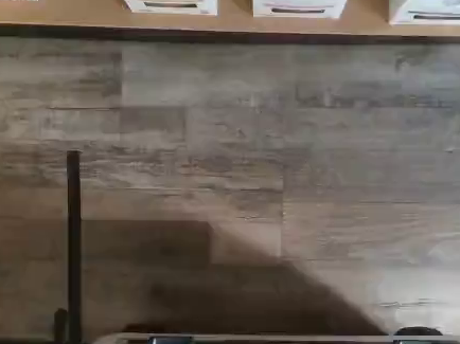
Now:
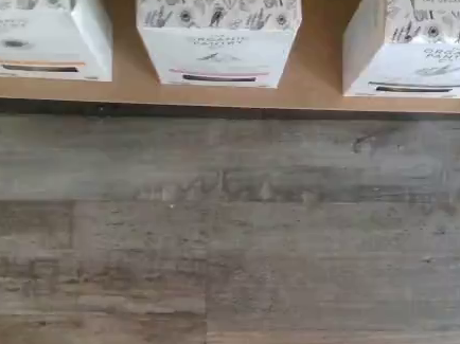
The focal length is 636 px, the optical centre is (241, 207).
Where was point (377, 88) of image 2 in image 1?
[414, 16]
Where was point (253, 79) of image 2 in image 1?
[323, 11]
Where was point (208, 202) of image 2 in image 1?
[284, 108]
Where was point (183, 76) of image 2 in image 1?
[272, 9]
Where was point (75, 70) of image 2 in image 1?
[195, 6]
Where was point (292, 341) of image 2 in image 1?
[346, 210]
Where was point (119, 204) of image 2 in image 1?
[218, 109]
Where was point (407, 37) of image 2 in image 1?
out of view
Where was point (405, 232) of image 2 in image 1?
[434, 130]
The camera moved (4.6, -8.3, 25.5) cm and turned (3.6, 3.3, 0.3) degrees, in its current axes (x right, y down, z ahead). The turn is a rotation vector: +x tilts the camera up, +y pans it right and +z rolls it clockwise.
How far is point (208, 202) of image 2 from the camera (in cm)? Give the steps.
Match in image 1: (284, 108)
Lens distortion: small
Corrected for the turn = (284, 108) rotated by (-3.6, -3.3, -0.3) degrees = (247, 149)
Disparity in y = 149 - 202 = -53 px
Pixels from centre = 149 - 207 = -58 px
Depth = (focal length * move down - pixels from centre * move ahead) / disparity = (636 * (-8.3) - (-58) * 25.5) / (-53) = (-5278.8 - (-1479)) / (-53) = -3799.8 / (-53) = 71.7 cm
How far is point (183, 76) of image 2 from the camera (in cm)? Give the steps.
Match in image 1: (272, 9)
Lens distortion: small
Corrected for the turn = (272, 9) rotated by (-3.6, -3.3, -0.3) degrees = (234, 52)
Disparity in x = 234 - 183 = 51 px
Pixels from centre = 234 - 241 = -7 px
Depth = (focal length * move right - pixels from centre * move ahead) / disparity = (636 * 4.6 - (-7) * 25.5) / 51 = (2925.6 - (-178.5)) / 51 = 3104.1 / 51 = 60.9 cm
